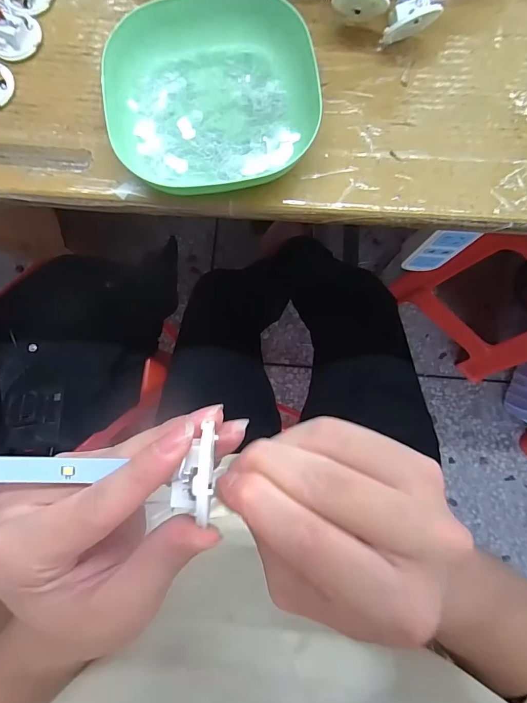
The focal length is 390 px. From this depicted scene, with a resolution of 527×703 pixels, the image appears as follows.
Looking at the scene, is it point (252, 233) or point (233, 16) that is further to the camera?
point (252, 233)

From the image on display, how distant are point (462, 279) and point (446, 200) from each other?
852 millimetres

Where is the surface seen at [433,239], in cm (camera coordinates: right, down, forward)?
(19.0, -12.5, 44.6)

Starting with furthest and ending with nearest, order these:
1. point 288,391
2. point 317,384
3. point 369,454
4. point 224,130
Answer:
point 288,391, point 317,384, point 224,130, point 369,454

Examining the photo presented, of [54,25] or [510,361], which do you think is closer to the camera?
[54,25]

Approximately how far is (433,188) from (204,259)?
87.4 centimetres

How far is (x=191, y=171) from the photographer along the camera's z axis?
11.05 inches

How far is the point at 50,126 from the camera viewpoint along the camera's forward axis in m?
0.289

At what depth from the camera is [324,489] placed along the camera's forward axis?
5.21 inches

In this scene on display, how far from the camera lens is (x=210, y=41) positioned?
0.969 feet

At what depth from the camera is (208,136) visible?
0.284 metres

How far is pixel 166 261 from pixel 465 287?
31.21 inches

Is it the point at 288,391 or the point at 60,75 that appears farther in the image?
the point at 288,391

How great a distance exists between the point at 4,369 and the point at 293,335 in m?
0.687

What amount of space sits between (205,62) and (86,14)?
0.344 feet

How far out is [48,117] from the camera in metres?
0.291

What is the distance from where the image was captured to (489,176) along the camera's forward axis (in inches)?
11.20

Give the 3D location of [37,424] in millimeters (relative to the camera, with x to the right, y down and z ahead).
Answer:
(-281, 91, 471)

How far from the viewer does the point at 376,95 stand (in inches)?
11.57

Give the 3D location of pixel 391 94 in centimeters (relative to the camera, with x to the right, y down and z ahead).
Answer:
(9.3, -18.8, 29.4)

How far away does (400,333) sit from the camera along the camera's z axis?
57.6cm

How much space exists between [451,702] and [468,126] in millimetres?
379

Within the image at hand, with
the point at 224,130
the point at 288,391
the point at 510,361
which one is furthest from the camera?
the point at 288,391
